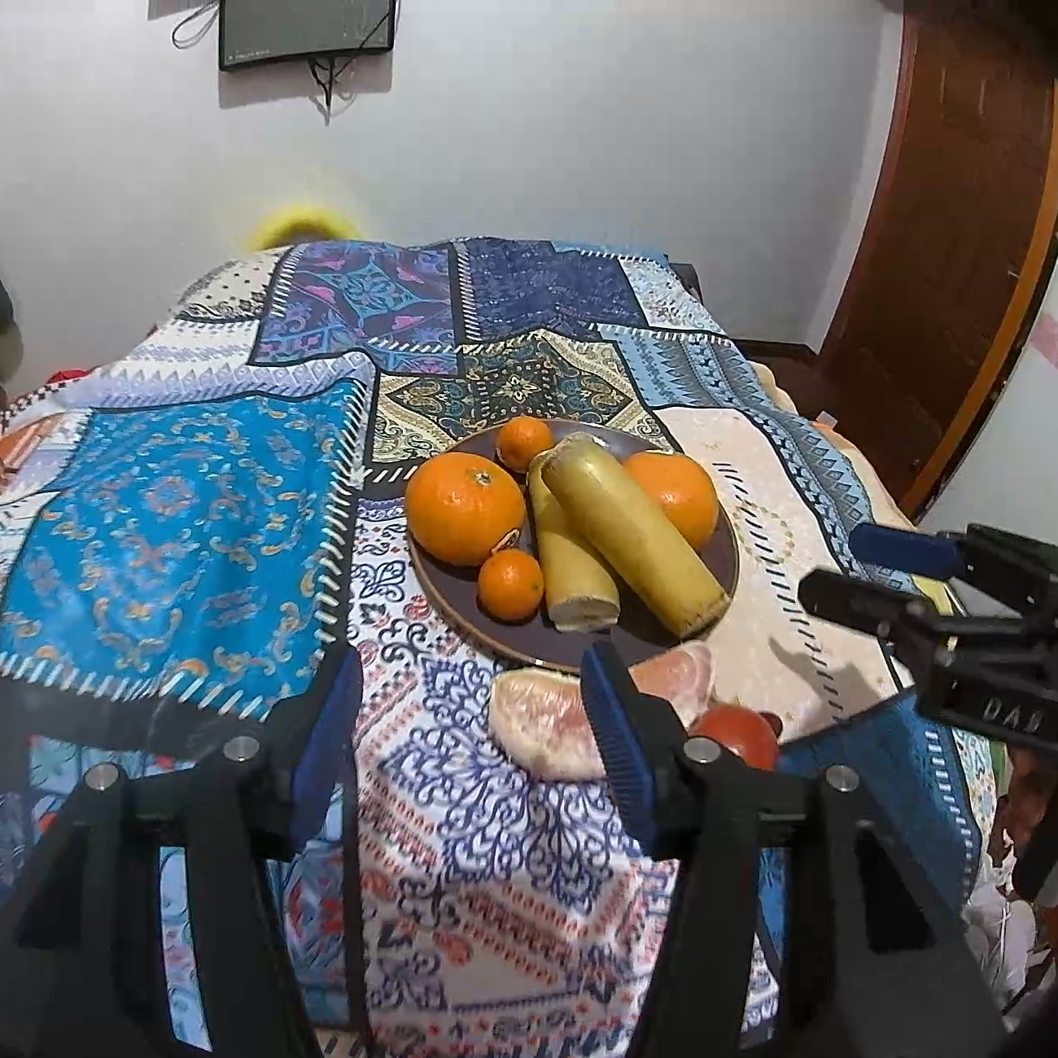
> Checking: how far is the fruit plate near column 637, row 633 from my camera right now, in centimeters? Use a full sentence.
Measured from the camera, the fruit plate near column 637, row 633 is 24.0 centimeters away.
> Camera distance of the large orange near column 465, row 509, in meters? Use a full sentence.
From the viewpoint of this photo, the large orange near column 465, row 509 is 0.239 meters away.
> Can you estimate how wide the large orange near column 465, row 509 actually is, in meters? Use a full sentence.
The breadth of the large orange near column 465, row 509 is about 0.057 meters.
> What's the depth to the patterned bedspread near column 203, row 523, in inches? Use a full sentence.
The patterned bedspread near column 203, row 523 has a depth from the camera of 10.0 inches.
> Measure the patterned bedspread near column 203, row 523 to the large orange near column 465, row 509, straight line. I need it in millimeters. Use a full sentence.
Between the patterned bedspread near column 203, row 523 and the large orange near column 465, row 509, the distance is 151 millimeters.
